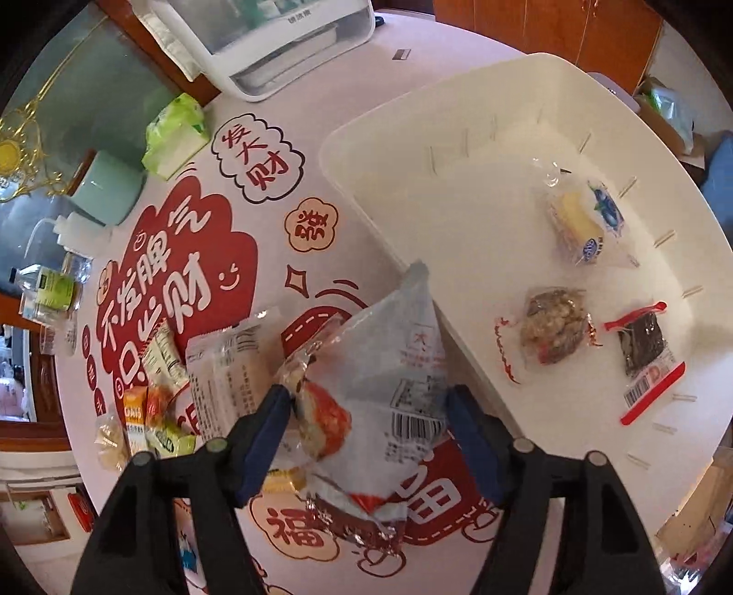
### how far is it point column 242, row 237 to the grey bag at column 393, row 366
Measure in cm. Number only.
20.7

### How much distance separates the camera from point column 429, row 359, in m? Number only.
0.106

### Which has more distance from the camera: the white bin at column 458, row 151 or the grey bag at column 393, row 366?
white bin

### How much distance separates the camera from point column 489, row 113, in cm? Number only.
16.7

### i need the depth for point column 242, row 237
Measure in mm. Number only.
239

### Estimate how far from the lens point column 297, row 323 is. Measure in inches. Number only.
8.3

